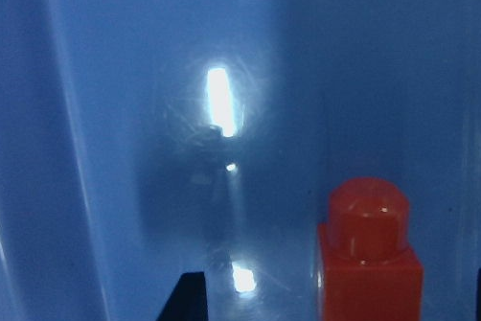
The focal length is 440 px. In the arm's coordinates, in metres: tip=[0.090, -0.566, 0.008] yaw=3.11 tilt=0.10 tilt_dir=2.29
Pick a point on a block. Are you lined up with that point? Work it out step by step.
Block: at (372, 273)
Spot straight below the gripper: (338, 280)
Error right in the picture ≈ 0.009 m
Error up in the picture ≈ 0.013 m
Picture right, in the arm's axes = (cos(yaw), sin(yaw)) = (cos(3.11), sin(3.11)) = (-1.000, 0.032)
Picture up, in the arm's axes = (-sin(yaw), cos(yaw)) = (-0.032, -1.000)
Move = error right × picture right + error up × picture up = 0.009 × (-1.000, 0.032) + 0.013 × (-0.032, -1.000) = (-0.009, -0.013) m
Target = tip + move = (0.090, -0.566) + (-0.009, -0.013) = (0.081, -0.579) m
Distance to move = √((-0.009)² + (-0.013)²) = 0.016 m
Lined up (within 0.02 m)? 0.016 < 0.02, so yes
